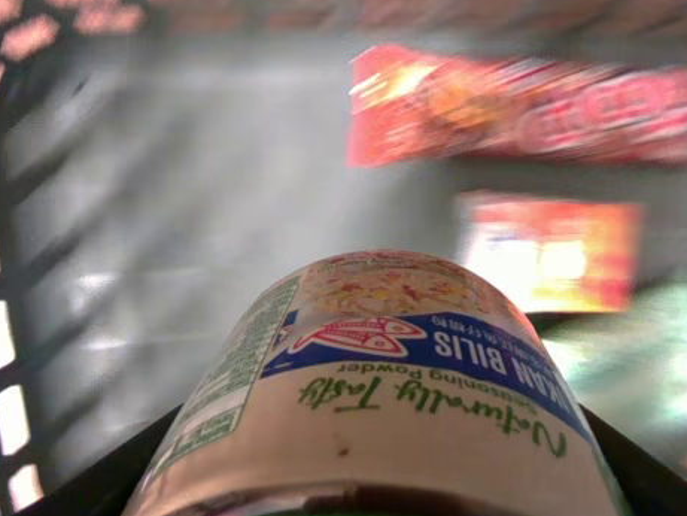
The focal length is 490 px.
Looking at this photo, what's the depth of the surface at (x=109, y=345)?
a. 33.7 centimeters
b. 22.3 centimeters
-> b. 22.3 centimeters
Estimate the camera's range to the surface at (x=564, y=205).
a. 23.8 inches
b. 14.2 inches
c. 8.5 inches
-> c. 8.5 inches
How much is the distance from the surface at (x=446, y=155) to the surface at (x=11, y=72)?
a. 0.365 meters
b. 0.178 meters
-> b. 0.178 meters
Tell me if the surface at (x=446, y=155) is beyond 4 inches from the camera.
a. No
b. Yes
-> b. Yes
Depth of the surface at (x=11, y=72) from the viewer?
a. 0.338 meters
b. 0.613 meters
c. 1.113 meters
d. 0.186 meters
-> d. 0.186 meters
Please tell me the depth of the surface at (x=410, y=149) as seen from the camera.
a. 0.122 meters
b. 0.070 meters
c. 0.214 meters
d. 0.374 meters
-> c. 0.214 meters
